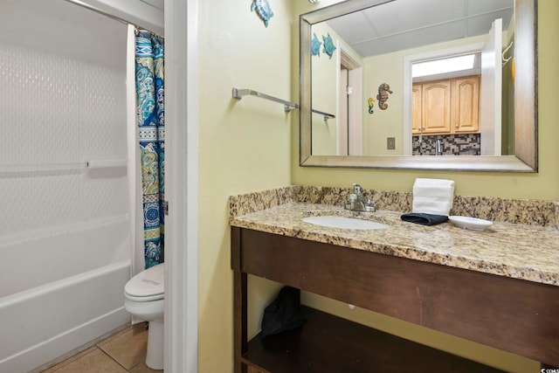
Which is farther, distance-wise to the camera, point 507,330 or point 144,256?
point 144,256

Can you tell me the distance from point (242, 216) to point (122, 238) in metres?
1.75

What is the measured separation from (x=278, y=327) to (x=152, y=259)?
0.97m

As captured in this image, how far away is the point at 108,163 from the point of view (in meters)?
2.30

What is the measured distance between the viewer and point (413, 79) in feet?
4.19

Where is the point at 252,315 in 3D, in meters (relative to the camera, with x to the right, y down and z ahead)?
(-0.13, 0.62, 1.32)

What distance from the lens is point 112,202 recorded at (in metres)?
2.40

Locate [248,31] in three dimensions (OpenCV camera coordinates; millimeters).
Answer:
(-142, -709, 1251)

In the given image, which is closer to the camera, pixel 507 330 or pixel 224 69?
pixel 507 330

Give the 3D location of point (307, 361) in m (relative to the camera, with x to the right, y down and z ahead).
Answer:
(0.12, 0.73, 1.15)

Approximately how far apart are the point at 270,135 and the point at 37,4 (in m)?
2.01

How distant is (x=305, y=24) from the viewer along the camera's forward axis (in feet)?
4.99

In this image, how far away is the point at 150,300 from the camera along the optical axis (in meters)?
1.41

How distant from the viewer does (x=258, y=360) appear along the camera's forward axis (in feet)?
3.81

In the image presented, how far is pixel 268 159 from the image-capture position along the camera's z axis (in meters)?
1.41

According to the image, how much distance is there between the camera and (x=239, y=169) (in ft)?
4.02

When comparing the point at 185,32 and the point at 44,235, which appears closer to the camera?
the point at 185,32

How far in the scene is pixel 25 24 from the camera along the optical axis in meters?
1.88

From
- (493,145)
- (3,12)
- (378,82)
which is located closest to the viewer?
(493,145)

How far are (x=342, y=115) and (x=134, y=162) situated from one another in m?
1.32

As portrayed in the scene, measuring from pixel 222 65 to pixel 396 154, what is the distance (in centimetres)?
89

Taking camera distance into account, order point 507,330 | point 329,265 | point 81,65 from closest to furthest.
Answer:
point 507,330, point 329,265, point 81,65

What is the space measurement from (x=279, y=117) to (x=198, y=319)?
3.40ft
